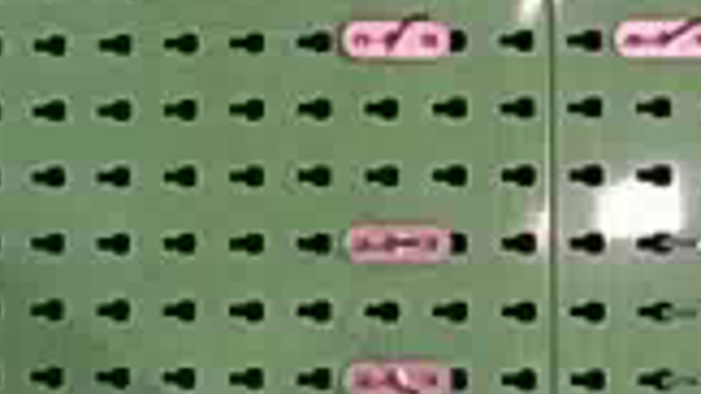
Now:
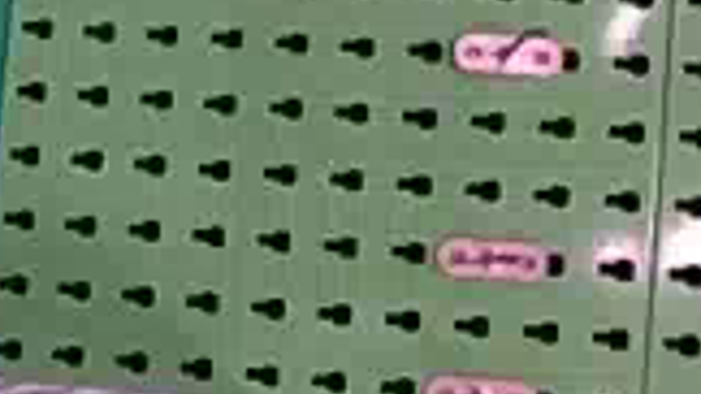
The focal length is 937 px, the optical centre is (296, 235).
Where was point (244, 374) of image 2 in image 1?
[161, 379]
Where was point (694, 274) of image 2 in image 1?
[593, 242]
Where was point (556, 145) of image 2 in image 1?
[449, 125]
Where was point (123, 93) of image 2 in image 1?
[15, 107]
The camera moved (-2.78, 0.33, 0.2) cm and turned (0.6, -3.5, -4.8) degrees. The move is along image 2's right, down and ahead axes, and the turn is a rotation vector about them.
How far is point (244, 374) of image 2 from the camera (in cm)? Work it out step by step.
Same point in image 1: (161, 379)
Lens distortion: small
Corrected for the turn = (161, 379) rotated by (-0.6, 3.5, 4.8) degrees = (207, 379)
Shift in x = 207 - 244 = -37 px
Pixels from centre = 207 - 296 = -89 px
Depth = (focal length × move right - pixels from centre × move ahead) / shift = (937 × (-2.78) - (-89) × 0.2) / (-37) = (-2604.86 - (-17.8)) / (-37) = -2587.06 / (-37) = 69.9 cm
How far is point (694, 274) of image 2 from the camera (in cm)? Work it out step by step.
Same point in image 1: (593, 242)
Lens distortion: small
Corrected for the turn = (593, 242) rotated by (-0.6, 3.5, 4.8) degrees = (655, 280)
Shift in x = 655 - 694 = -39 px
Pixels from centre = 655 - 296 = 359 px
Depth = (focal length × move right - pixels from centre × move ahead) / shift = (937 × (-2.78) - 359 × 0.2) / (-39) = (-2604.86 - 71.8) / (-39) = -2676.66 / (-39) = 68.6 cm
